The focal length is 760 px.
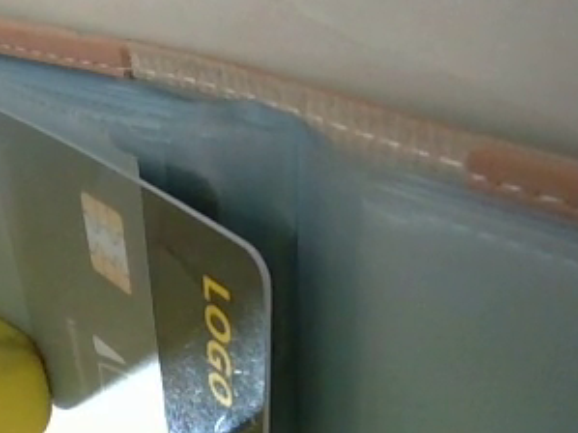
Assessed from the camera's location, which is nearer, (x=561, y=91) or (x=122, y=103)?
(x=561, y=91)

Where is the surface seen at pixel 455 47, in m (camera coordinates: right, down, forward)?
(0.014, -0.014, 0.064)

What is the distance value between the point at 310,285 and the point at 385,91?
0.022m

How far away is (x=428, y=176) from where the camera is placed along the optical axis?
6.8 cm

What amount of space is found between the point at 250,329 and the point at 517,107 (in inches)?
1.33

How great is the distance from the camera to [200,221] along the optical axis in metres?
0.076

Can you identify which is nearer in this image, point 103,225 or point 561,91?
point 561,91

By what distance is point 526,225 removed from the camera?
6.4cm

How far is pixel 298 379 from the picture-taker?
86 millimetres

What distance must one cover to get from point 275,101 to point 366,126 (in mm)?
10

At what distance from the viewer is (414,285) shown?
0.236 feet

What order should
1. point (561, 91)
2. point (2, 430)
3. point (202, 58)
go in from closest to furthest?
point (561, 91)
point (202, 58)
point (2, 430)

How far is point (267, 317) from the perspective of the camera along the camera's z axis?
76mm

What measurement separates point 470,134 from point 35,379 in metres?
0.079

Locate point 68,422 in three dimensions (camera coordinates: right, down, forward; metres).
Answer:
(-0.036, 0.034, 0.121)

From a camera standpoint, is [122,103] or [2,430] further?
[2,430]

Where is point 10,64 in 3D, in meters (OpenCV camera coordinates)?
(-0.036, -0.019, 0.095)

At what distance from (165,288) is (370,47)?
3.6 cm

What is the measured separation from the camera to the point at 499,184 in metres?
0.065

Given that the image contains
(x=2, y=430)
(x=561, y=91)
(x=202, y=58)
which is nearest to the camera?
(x=561, y=91)

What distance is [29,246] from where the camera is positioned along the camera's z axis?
10.5 cm

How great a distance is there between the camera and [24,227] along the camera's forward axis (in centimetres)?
10.4
